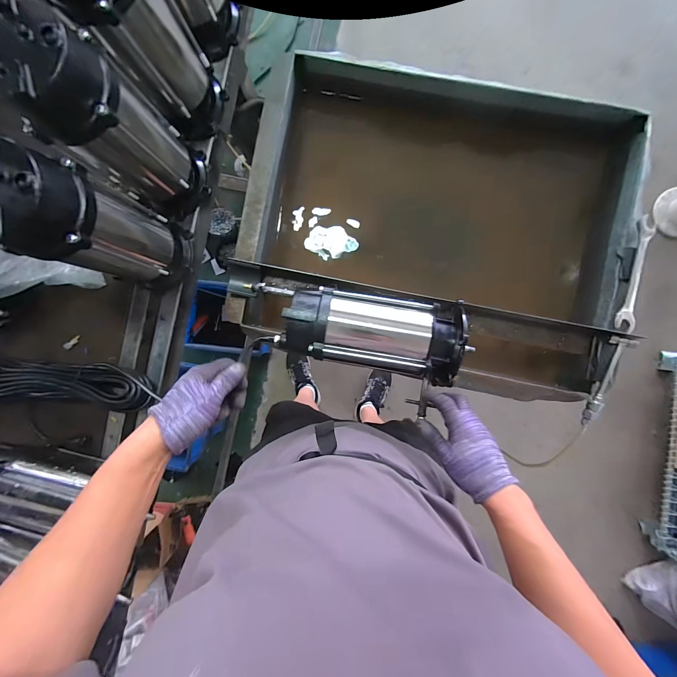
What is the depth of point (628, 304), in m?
0.545
